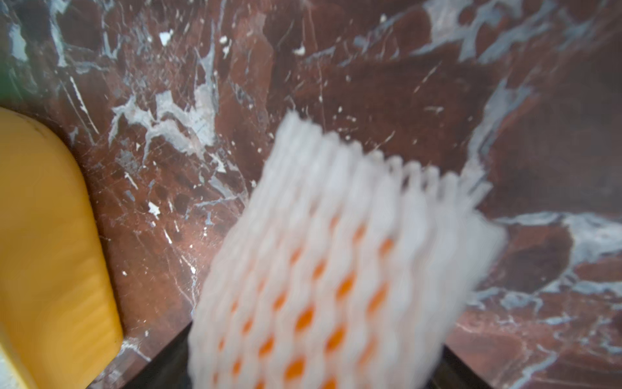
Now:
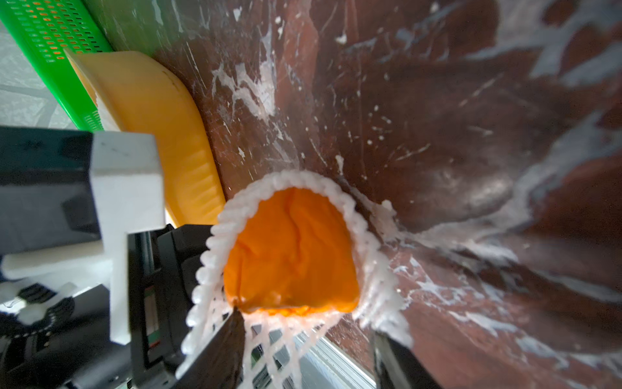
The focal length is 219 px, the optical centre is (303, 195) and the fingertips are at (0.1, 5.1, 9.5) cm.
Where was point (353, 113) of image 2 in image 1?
[316, 119]
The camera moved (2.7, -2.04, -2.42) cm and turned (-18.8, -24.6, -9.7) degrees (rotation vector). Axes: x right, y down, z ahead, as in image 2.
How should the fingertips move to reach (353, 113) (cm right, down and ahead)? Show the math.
In image 1: (316, 119)
Lens distortion: small
Without the rotation = (316, 119) rotated by (18.8, 24.6, 9.7) degrees = (462, 16)
Parallax in x = 462 - 353 = 109 px
Pixels from centre = 462 - 303 = 159 px
Depth = (focal length · move right - pixels from centre · move ahead) / parallax = (219 · 2.7 - 159 · (-2.42)) / 109 = (591.3 - (-384.78)) / 109 = 976.08 / 109 = 9.0 cm
Right of the camera ≈ 2.0 cm
Down from the camera ≈ -3.1 cm
From the fingertips = (right, down, depth) - fingertips = (2.0, -3.1, 9.0) - (0.1, 5.1, 9.5) = (1.9, -8.2, -0.5) cm
Is that point where the fingertips would close? no
